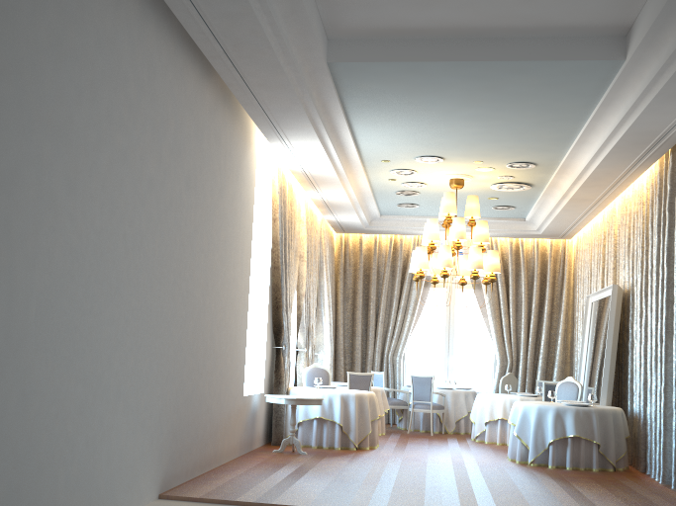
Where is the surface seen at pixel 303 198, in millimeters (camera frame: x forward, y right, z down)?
(15107, -601, -945)

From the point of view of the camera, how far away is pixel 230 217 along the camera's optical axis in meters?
10.3

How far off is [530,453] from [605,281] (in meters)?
4.19

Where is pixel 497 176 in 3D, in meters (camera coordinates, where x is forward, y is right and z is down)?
(14.12, 2.51, -1.21)

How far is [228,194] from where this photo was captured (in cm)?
1014

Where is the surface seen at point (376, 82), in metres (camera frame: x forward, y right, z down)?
(9.61, 0.41, -1.86)

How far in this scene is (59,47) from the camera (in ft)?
18.1

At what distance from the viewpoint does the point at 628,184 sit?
13.1m

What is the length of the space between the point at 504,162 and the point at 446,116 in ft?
8.58

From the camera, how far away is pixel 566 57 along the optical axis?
8757mm

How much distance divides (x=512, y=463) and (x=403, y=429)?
5291 mm

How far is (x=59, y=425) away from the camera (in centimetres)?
566

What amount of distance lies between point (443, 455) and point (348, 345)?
6.54 metres

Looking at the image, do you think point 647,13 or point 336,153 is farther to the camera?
point 336,153

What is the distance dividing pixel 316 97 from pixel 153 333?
11.9ft

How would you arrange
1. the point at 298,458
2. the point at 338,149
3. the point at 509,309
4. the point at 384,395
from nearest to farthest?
the point at 298,458 < the point at 338,149 < the point at 384,395 < the point at 509,309

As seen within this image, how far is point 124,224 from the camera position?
6.75 meters

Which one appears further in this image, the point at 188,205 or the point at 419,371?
the point at 419,371

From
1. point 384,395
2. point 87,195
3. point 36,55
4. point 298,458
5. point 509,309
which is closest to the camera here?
point 36,55

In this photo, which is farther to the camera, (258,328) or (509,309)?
(509,309)

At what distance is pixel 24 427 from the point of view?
515 cm

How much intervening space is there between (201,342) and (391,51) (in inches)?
141

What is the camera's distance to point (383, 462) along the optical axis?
1152cm
